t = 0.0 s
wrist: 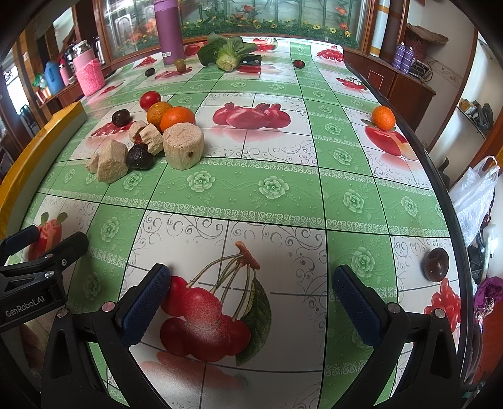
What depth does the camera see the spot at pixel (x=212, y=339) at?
Approx. 8.9 centimeters
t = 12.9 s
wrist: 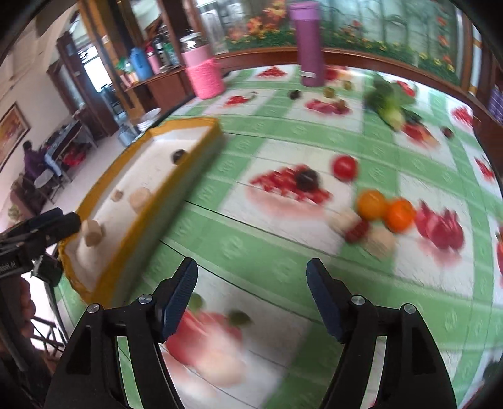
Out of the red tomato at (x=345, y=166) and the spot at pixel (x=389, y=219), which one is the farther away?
The red tomato at (x=345, y=166)
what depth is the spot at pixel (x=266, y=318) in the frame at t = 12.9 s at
Approx. 14.1 centimeters
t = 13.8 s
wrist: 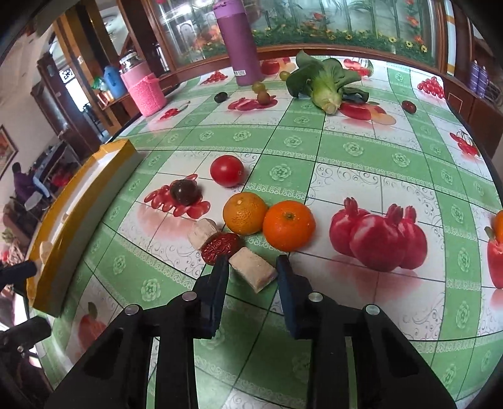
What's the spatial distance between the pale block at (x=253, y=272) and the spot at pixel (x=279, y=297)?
Approx. 2.8 centimeters
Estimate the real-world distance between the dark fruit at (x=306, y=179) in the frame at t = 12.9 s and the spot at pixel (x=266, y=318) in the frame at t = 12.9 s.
Approx. 13.7 centimeters
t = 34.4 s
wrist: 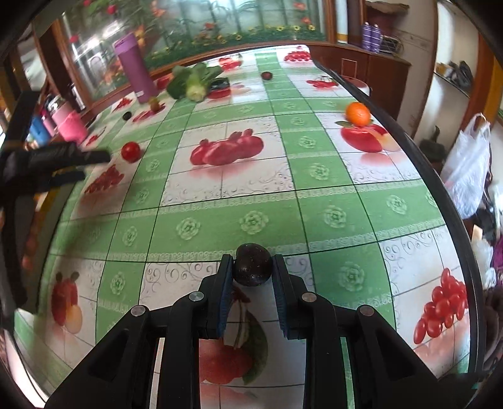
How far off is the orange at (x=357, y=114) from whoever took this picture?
Approx. 19.8 centimeters
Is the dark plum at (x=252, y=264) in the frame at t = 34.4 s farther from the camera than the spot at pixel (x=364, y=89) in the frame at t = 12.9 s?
No
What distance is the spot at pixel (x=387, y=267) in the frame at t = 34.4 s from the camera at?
Approx. 11.4 centimeters
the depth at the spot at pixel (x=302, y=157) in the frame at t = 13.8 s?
Approx. 18.6 centimeters
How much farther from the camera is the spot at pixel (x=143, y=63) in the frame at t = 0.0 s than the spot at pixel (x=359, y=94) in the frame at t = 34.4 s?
16.9 centimeters
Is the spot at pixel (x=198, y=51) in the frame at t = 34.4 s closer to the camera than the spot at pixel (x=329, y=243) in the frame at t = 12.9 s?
No
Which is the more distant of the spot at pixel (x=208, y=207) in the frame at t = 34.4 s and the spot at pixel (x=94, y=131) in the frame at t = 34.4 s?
The spot at pixel (x=94, y=131) in the frame at t = 34.4 s
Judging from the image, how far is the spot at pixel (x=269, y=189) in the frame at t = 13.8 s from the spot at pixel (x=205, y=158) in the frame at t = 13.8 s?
Approx. 9.7 centimeters
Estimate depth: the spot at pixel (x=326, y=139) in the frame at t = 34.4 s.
Approx. 20.3 centimeters
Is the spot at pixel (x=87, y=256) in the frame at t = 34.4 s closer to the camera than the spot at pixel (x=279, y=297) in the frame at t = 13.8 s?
No
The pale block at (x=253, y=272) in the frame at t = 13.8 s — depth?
Approx. 10.9 centimeters
